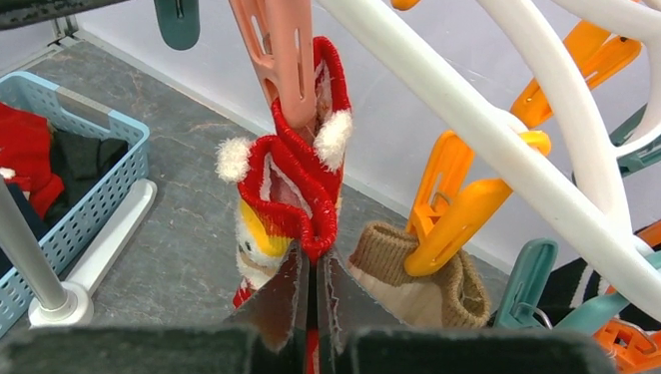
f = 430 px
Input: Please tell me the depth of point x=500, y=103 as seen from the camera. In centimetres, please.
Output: About 50.2 cm.
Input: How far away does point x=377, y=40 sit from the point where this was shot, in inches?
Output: About 4.3 in.
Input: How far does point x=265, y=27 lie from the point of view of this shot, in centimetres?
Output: About 13.7 cm.
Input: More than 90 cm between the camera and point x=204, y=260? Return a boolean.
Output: False
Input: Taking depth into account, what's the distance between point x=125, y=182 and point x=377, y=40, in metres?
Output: About 0.505 m.
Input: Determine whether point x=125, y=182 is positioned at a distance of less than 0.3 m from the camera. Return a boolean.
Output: False
